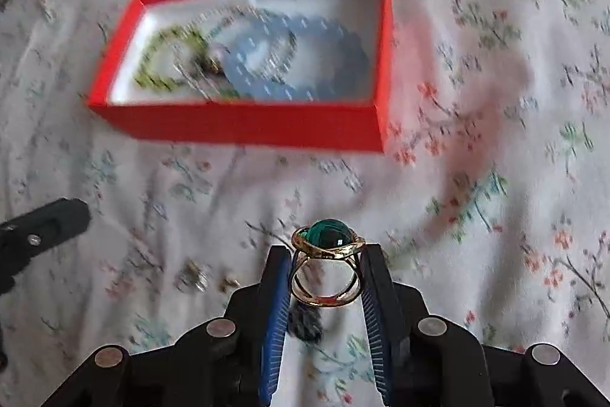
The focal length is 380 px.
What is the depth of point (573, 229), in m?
0.161
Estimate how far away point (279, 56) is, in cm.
20.4
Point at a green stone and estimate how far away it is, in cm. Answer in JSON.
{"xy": [326, 234], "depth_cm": 11.7}
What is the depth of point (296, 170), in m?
0.213
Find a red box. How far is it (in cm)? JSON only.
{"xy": [354, 124], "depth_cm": 17.8}
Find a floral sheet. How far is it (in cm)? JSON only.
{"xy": [591, 179], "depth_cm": 16.6}
